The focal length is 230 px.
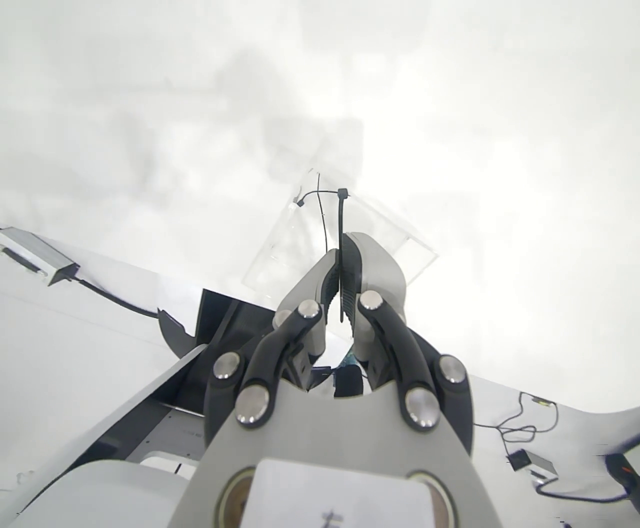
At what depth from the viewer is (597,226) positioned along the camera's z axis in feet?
0.543

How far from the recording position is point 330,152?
0.155 metres

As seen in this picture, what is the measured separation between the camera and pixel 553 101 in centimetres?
13.6

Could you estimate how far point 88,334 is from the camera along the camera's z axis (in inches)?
47.09

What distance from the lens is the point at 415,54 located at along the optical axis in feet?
0.428

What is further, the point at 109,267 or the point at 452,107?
the point at 109,267

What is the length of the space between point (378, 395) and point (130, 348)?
5.632ft

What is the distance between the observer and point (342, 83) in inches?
5.44

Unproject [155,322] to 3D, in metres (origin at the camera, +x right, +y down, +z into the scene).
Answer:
(-0.935, 0.387, 1.134)

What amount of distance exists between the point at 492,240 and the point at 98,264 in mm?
1461

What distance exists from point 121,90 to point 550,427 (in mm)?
2053

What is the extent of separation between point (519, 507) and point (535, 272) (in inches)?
104.49

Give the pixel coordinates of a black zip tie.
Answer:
(341,214)

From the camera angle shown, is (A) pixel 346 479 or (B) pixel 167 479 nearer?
(A) pixel 346 479

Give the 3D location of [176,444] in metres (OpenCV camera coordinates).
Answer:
(-0.311, 0.378, 0.427)

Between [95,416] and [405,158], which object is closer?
[405,158]

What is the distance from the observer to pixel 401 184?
0.161 m

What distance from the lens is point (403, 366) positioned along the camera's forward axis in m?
0.066

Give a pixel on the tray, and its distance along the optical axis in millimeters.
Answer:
(400, 239), 179 millimeters
